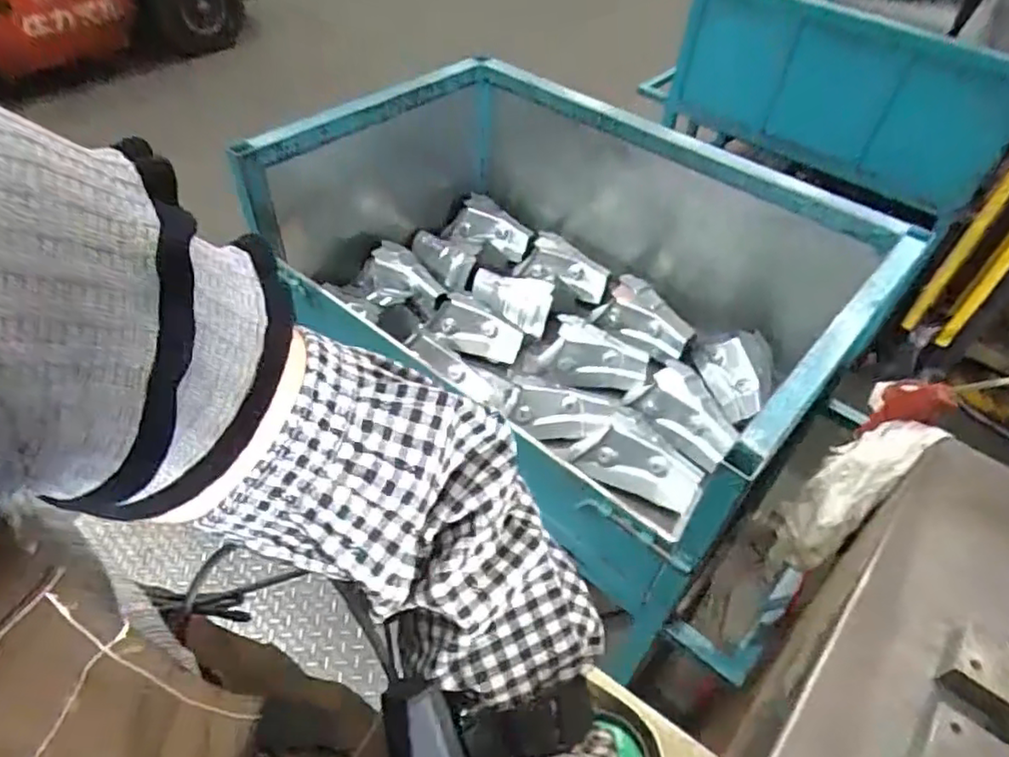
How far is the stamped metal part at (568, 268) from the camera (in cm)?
143.8
